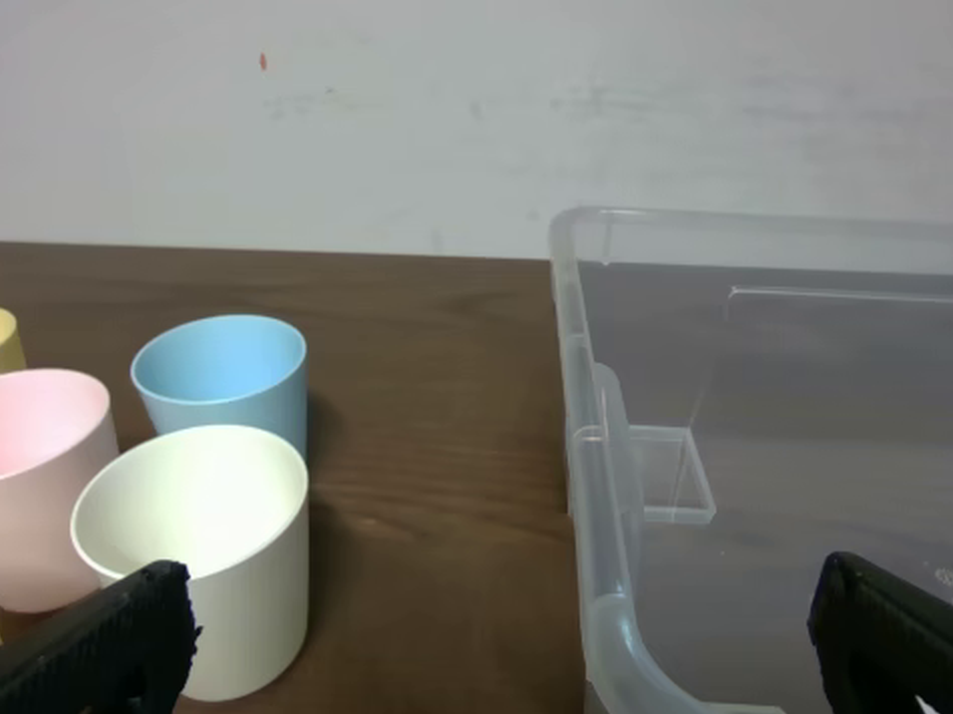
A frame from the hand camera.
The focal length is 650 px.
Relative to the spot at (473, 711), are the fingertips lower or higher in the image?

higher

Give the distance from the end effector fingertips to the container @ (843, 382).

~34.1 cm

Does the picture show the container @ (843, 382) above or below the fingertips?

above

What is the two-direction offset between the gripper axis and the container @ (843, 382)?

20.1 cm right, then 10.0 cm down

